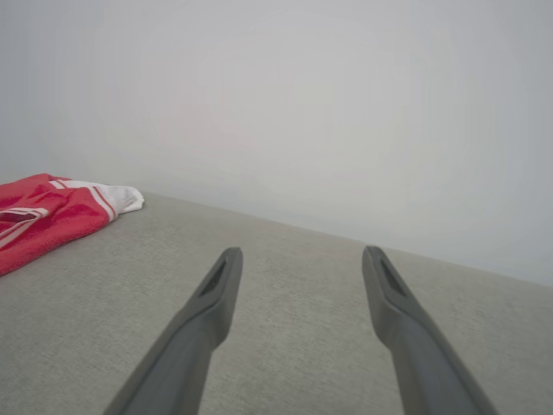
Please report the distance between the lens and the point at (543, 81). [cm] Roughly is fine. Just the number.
33
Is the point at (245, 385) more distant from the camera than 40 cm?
No
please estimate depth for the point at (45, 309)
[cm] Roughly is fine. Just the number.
29
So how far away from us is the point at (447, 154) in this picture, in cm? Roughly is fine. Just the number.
41
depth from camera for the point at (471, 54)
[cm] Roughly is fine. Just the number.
35
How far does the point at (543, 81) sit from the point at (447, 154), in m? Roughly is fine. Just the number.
0.14
